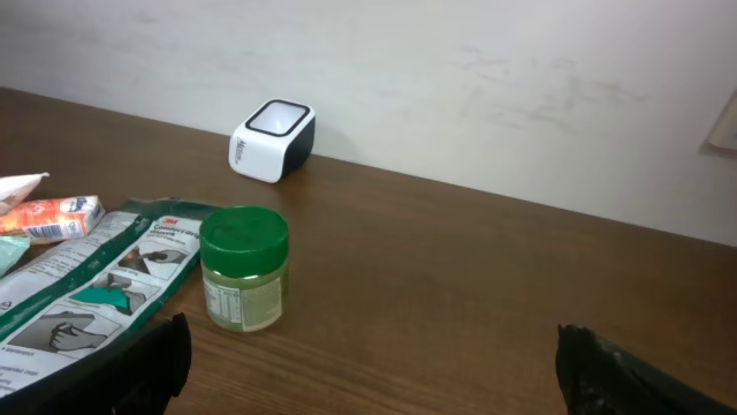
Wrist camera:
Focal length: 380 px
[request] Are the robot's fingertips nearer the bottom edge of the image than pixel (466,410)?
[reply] no
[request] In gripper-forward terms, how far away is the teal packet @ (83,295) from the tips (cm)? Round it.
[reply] ~16cm
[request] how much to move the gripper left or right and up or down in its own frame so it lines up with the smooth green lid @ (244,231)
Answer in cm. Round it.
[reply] left by 9cm and down by 6cm
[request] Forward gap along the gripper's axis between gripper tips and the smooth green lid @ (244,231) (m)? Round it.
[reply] ~0.18m
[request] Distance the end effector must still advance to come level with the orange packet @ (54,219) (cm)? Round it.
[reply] ~24cm
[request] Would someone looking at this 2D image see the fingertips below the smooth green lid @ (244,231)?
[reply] yes
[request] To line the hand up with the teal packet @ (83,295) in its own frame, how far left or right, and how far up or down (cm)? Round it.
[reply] left by 22cm and down by 11cm
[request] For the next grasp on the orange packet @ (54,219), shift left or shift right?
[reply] left
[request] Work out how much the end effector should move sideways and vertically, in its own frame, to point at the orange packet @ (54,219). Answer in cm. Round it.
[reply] left by 30cm and down by 9cm
